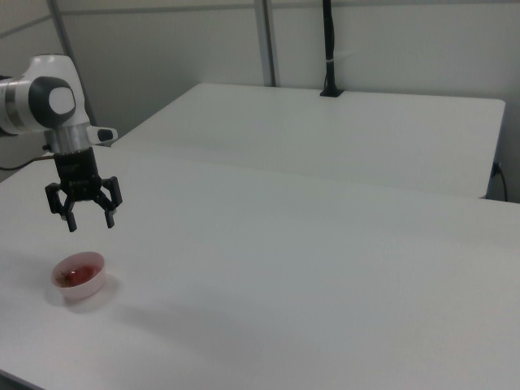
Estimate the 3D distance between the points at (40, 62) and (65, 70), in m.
0.044
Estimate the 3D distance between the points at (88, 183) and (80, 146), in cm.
8.3
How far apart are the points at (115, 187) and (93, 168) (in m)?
0.059
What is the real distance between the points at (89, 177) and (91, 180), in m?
0.007
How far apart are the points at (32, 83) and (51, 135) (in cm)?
12.9
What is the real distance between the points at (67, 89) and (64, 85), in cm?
0.8
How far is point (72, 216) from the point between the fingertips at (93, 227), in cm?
4.8
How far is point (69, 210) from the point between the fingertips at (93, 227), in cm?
5.9
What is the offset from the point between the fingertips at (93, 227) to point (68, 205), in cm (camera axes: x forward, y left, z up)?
-3.2, 3.9, 4.7
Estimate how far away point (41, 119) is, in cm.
83.3
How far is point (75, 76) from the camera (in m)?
0.930
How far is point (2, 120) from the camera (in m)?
0.836
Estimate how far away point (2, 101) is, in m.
0.824
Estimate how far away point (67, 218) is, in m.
1.021
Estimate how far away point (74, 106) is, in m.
0.899
